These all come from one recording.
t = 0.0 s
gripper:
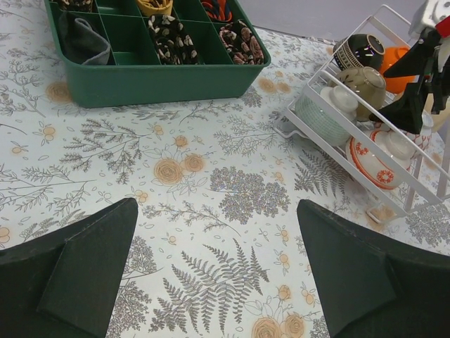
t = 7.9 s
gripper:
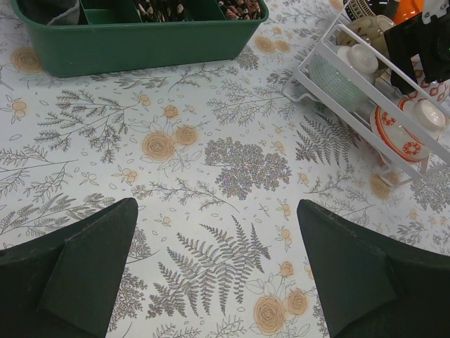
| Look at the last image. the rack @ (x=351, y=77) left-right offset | Right 7.4 inches. |
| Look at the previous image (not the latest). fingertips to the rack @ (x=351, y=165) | 14.1 inches. |
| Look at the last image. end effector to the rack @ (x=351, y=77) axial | 10.6 inches. |
